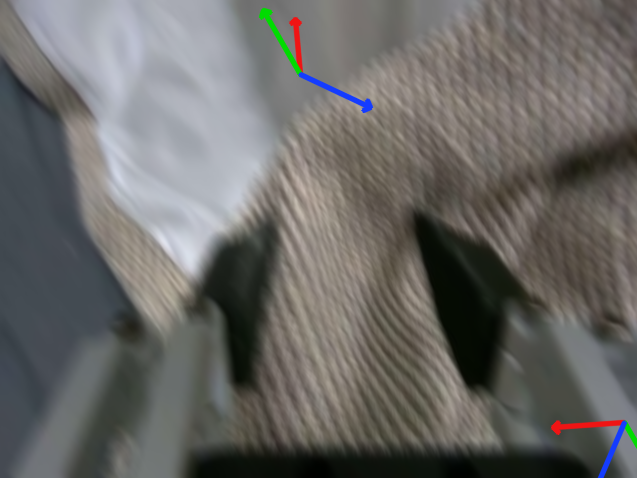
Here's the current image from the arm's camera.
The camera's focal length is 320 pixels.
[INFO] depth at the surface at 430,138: 5 inches
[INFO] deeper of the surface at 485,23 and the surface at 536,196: the surface at 536,196
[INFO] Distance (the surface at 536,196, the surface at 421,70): 3 inches
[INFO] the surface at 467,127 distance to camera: 5 inches
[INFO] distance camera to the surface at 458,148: 5 inches
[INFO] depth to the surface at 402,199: 5 inches
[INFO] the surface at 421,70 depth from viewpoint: 5 inches
